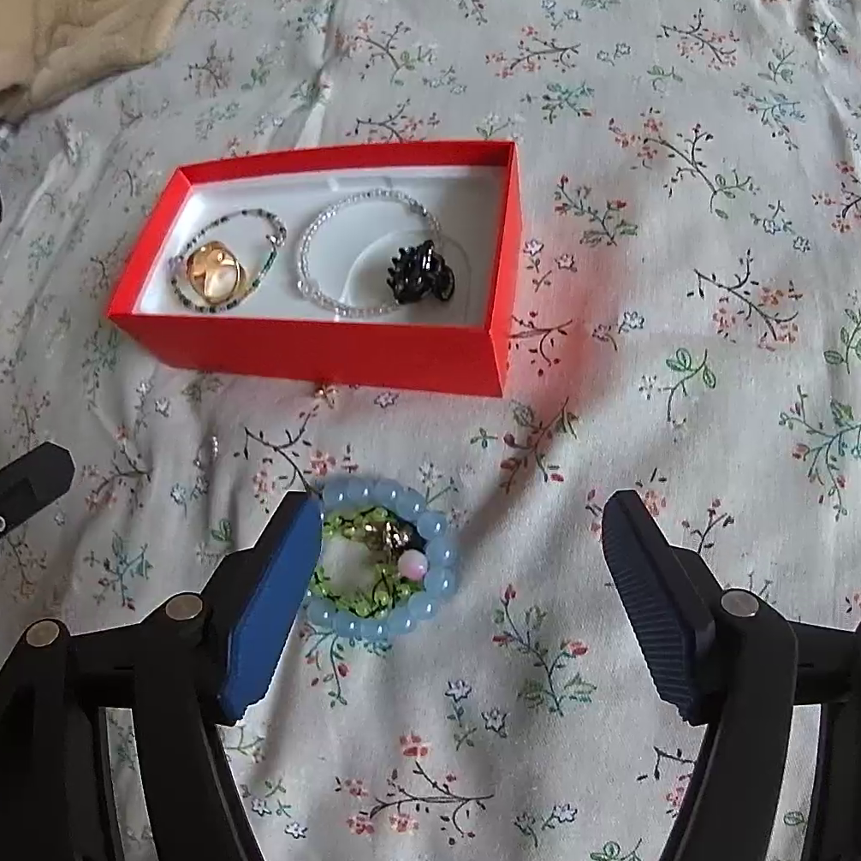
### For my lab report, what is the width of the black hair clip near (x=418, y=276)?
roughly 0.9 inches

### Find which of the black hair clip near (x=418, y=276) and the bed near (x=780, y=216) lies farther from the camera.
Looks like the bed.

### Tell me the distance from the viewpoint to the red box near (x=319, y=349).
Close to 7.9 inches.

